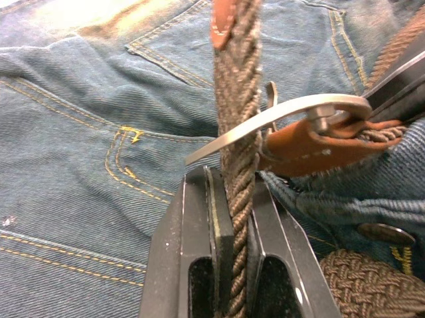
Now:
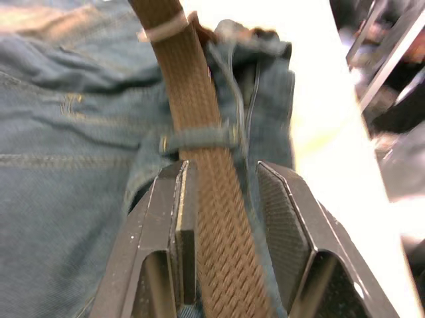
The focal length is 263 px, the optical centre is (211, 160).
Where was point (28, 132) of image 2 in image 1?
[59, 196]
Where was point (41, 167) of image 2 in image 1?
[60, 272]
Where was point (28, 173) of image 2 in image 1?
[40, 282]
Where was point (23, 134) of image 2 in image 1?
[52, 198]
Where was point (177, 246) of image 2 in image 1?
on the gripper
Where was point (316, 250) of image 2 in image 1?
on the gripper
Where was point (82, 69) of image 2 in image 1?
[145, 83]
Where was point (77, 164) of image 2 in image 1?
[109, 275]
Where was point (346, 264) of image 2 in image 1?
on the gripper
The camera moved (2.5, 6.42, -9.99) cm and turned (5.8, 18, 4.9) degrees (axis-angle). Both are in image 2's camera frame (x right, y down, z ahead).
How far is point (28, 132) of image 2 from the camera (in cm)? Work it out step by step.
Match in image 1: (59, 196)
Lens distortion: small
Without the rotation = (59, 196) rotated by (-5.8, -18, -4.9) degrees = (-81, 260)
Disparity in y = 260 - 132 = 128 px
Pixels from centre = 260 - 160 = 100 px
Depth = (focal length * move down - pixels from centre * move ahead) / disparity = (263 * 6.42 - 100 * (-9.99)) / 128 = (1688.46 - (-999)) / 128 = 2687.46 / 128 = 21.0 cm
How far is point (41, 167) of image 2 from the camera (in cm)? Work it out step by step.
Match in image 1: (60, 272)
Lens distortion: small
Without the rotation = (60, 272) rotated by (-5.8, -18, -4.9) degrees = (-79, 367)
Disparity in y = 367 - 167 = 200 px
Pixels from centre = 367 - 160 = 207 px
Depth = (focal length * move down - pixels from centre * move ahead) / disparity = (263 * 6.42 - 207 * (-9.99)) / 200 = (1688.46 - (-2067.93)) / 200 = 3756.39 / 200 = 18.8 cm
